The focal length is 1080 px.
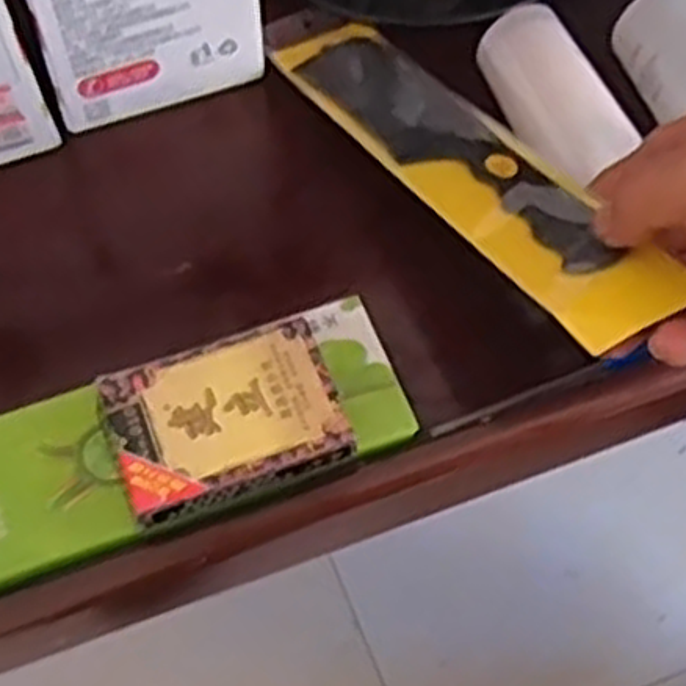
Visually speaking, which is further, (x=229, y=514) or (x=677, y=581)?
(x=677, y=581)

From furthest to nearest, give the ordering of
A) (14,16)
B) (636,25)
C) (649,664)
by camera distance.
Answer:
1. (649,664)
2. (636,25)
3. (14,16)

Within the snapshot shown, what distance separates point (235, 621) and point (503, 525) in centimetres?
23.9

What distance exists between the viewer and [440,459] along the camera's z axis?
0.452 meters

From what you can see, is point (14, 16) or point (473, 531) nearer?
point (14, 16)

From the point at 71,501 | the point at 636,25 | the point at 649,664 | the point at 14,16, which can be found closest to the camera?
the point at 71,501

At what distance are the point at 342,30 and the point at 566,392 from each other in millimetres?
227

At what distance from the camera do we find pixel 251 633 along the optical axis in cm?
86.3

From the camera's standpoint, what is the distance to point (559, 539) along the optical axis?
901 millimetres

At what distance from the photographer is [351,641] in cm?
85.6

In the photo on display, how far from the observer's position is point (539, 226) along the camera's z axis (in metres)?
0.431

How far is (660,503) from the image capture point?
0.914m

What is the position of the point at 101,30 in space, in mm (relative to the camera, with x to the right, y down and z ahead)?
(-108, -138, 491)

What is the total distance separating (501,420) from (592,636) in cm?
49.9

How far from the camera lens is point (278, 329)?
0.438 meters

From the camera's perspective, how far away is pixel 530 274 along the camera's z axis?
412mm

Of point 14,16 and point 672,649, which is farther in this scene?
point 672,649

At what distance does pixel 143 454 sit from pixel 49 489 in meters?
0.046

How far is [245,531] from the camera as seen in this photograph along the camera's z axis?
433mm

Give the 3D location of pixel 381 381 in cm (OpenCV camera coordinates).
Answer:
(1.6, 1.7, 45.0)

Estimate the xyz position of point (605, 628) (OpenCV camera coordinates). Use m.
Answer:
(0.217, 0.237, 0.880)

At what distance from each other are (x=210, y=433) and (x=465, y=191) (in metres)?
0.147

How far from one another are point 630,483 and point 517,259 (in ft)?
1.821
